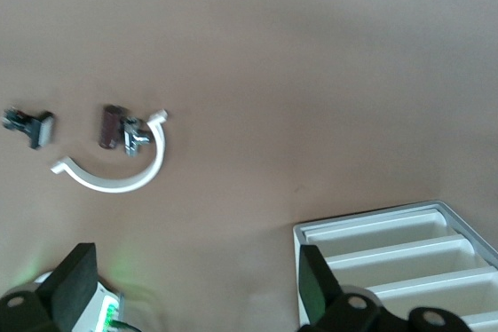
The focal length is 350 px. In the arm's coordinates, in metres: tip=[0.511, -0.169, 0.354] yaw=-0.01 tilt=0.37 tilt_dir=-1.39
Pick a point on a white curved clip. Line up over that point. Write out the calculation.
White curved clip: at (103, 185)
Where the gripper would land: (192, 67)
Error right in the image: about -0.153 m
Error up in the image: about -0.185 m
Image right, in the arm's axes = (cos(yaw), sin(yaw)) = (cos(-0.01), sin(-0.01)) = (1.000, -0.010)
Image up, in the arm's axes = (-sin(yaw), cos(yaw)) = (0.010, 1.000)
Move = error right * image right + error up * image up = -0.153 * (1.000, -0.010) + (-0.185) * (0.010, 1.000) = (-0.155, -0.183) m
Target = tip + move = (0.511, -0.169) + (-0.155, -0.183) = (0.356, -0.352) m
Length of the move = sqrt((-0.155)^2 + (-0.183)^2) = 0.240 m
Lined up before moving (within 0.02 m)? 0.240 >= 0.02, so no
